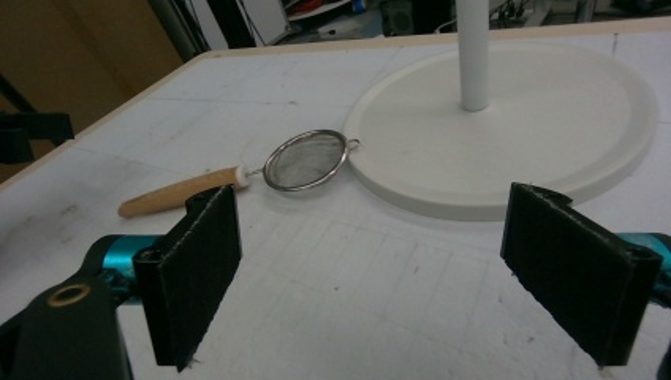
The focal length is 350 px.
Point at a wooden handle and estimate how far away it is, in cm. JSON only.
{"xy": [166, 198], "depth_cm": 28.4}
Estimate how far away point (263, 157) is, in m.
0.312
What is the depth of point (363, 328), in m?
0.169
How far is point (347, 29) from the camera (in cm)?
244.7
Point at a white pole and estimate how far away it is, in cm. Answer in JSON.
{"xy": [472, 35], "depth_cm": 21.8}
